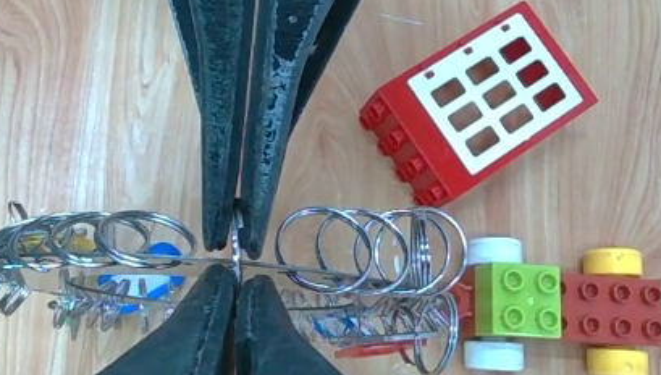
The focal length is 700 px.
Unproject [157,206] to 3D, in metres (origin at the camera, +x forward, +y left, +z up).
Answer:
(0.328, 0.084, -0.009)

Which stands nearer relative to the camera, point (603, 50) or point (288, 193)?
point (288, 193)

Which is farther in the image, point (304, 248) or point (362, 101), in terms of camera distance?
point (362, 101)

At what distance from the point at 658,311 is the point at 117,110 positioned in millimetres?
278

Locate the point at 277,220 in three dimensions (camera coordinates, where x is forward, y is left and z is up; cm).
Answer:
(33.8, 2.7, -1.6)

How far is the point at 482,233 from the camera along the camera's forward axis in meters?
0.363

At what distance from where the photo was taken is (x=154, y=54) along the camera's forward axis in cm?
34.5

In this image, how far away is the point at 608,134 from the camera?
0.394 meters

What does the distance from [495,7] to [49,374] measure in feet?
0.985

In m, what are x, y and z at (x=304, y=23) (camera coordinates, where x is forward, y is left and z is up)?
(0.118, 0.005, 0.028)

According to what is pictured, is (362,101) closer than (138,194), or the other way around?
(138,194)

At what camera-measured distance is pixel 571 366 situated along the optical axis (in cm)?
35.8

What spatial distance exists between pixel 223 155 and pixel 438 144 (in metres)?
0.219

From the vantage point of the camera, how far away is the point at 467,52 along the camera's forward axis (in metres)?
0.346

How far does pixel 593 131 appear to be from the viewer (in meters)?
0.392

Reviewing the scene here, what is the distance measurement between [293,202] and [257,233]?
0.689 ft

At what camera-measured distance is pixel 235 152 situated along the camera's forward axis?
5.00 inches

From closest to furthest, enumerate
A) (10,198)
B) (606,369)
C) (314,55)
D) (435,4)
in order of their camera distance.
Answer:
(314,55), (10,198), (606,369), (435,4)

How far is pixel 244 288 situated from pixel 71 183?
0.218 metres

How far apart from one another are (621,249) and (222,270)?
0.865 ft

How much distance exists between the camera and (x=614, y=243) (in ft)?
1.246

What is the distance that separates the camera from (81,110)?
0.330 meters

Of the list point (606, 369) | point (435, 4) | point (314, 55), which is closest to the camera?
point (314, 55)
